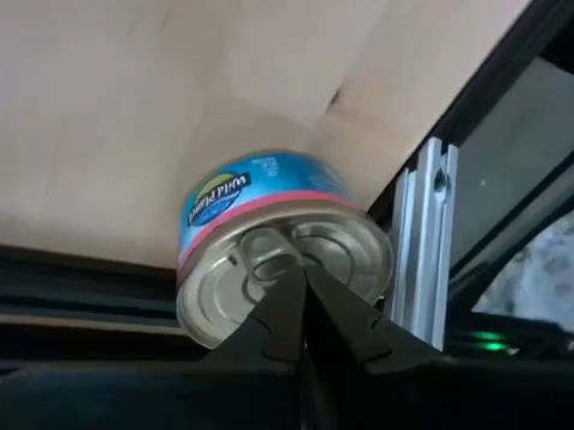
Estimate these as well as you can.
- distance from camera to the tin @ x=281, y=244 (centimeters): 13
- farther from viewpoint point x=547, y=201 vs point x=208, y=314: point x=547, y=201
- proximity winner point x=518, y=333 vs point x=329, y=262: point x=329, y=262
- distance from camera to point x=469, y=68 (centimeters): 16
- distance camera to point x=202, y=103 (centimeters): 14
